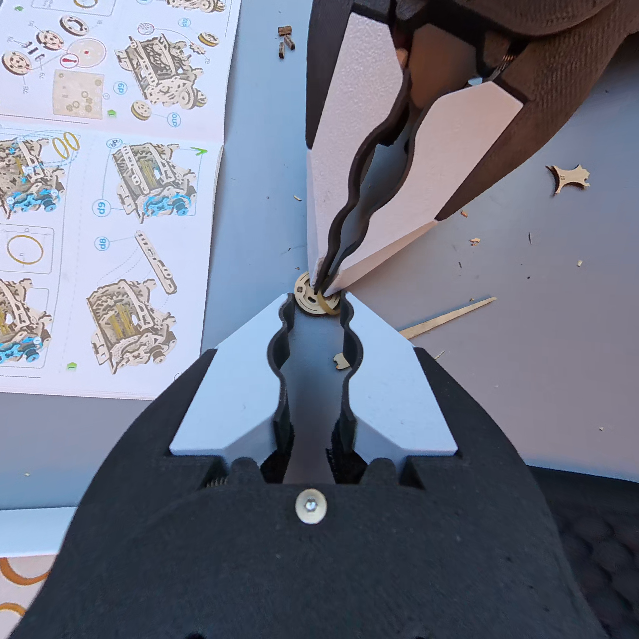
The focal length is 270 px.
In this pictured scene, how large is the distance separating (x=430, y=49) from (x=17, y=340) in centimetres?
23.5

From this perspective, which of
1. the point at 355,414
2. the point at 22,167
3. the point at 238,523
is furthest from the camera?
the point at 22,167

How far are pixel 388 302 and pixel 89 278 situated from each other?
0.170 m

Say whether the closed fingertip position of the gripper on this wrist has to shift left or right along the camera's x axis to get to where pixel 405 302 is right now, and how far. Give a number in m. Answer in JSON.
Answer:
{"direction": "right", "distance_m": 0.052}

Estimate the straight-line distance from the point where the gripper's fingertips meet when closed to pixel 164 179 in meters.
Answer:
0.112

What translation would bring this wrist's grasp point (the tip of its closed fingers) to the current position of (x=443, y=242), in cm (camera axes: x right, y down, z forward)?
(7.8, -3.3, 1.4)

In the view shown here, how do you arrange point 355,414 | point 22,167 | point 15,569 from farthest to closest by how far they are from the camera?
point 22,167, point 15,569, point 355,414

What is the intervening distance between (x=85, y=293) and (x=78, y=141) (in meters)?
0.089

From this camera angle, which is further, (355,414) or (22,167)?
(22,167)

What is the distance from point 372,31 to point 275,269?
0.105m

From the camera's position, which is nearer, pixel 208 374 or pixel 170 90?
pixel 208 374

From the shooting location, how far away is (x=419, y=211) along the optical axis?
0.107 metres

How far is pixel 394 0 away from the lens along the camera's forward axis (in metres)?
0.086

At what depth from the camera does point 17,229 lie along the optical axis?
5.82 inches

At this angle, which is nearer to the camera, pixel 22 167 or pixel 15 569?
pixel 15 569

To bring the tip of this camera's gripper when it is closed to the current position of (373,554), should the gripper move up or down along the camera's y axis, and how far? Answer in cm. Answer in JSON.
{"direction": "down", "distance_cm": 5.3}

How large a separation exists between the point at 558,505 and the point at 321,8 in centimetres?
22.9

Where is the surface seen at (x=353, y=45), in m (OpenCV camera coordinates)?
(0.012, -0.092, 0.090)

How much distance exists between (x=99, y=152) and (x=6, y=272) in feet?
0.274

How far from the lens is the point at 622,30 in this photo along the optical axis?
7.3 cm

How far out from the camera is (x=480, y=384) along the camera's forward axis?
0.156 meters

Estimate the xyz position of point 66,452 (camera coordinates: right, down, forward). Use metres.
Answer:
(-0.131, 0.068, 0.138)

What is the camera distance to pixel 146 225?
15.3 cm

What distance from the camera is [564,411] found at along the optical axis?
0.157 m

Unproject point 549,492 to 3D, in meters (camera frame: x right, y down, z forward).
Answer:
(0.115, 0.086, 0.133)

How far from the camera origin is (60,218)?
0.490 ft

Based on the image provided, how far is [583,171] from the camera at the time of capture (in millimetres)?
175
